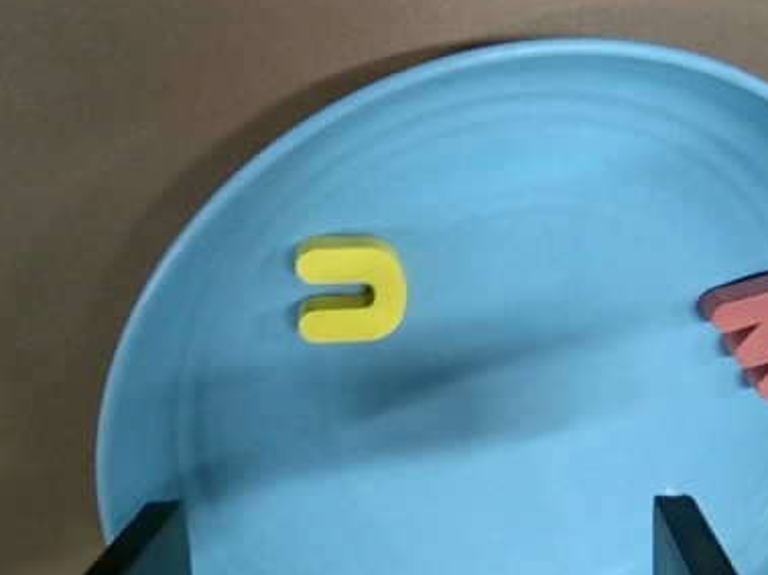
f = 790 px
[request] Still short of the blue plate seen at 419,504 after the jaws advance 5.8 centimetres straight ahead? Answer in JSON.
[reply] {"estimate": false}
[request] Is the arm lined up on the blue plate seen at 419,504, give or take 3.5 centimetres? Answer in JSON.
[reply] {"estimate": true}
